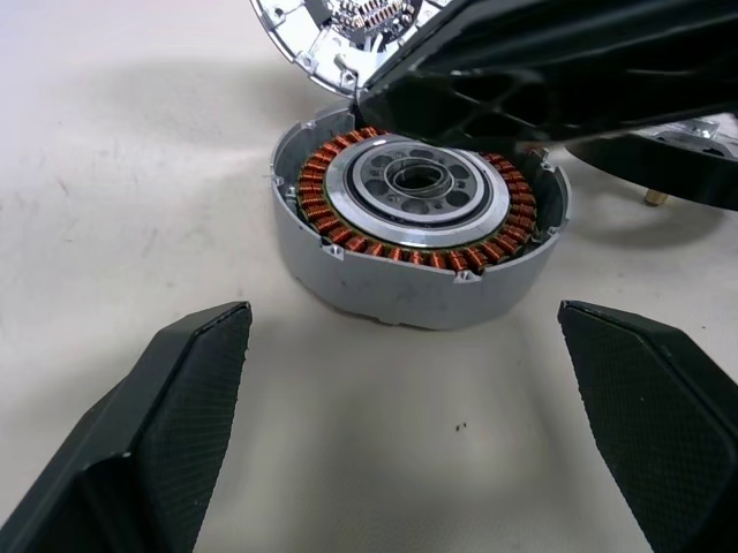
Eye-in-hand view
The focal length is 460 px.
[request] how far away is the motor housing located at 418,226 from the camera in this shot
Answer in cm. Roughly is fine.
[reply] That's 13 centimeters.
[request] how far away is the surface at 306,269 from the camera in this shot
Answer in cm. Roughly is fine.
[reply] That's 13 centimeters.
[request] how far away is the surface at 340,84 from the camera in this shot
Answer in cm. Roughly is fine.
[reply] That's 16 centimeters.
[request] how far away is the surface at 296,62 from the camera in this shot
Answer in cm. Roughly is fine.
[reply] That's 16 centimeters.
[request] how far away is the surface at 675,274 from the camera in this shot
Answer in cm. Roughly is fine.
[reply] That's 16 centimeters.
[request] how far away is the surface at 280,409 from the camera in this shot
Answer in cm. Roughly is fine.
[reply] That's 11 centimeters.
